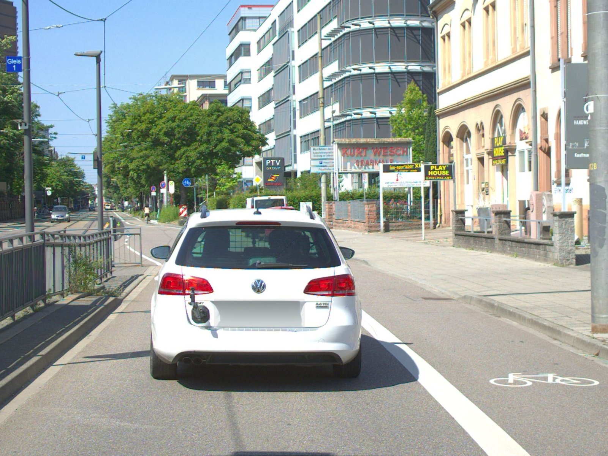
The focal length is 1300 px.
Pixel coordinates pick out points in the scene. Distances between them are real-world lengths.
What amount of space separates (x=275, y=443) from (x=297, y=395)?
1.92m

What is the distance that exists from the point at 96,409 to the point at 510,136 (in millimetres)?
36303

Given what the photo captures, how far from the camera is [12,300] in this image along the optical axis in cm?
1369

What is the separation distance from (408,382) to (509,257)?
19.7 metres

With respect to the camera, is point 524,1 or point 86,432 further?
point 524,1

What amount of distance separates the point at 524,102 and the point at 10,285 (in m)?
30.8

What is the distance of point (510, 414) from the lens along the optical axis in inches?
358

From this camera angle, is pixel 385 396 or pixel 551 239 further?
pixel 551 239

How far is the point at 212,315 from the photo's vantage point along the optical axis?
9600mm

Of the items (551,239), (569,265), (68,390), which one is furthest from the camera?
(551,239)

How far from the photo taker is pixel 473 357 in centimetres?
1239

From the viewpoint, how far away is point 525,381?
10751 millimetres

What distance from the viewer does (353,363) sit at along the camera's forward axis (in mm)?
9701

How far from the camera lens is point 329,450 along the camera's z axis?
309 inches

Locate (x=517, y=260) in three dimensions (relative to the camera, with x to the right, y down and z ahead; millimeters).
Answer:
(4602, 691, 28104)

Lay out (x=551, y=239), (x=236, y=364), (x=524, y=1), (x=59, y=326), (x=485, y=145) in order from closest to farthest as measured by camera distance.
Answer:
(x=236, y=364) < (x=59, y=326) < (x=551, y=239) < (x=524, y=1) < (x=485, y=145)

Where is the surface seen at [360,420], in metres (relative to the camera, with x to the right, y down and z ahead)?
(0.39, 1.31, 8.92)

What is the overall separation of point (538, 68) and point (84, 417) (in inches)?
1305

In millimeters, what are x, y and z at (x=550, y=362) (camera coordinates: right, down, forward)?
(2288, 1240, 12133)

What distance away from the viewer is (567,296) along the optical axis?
59.5ft

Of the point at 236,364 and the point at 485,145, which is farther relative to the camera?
the point at 485,145

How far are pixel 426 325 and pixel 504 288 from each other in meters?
5.46

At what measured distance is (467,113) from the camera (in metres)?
51.3
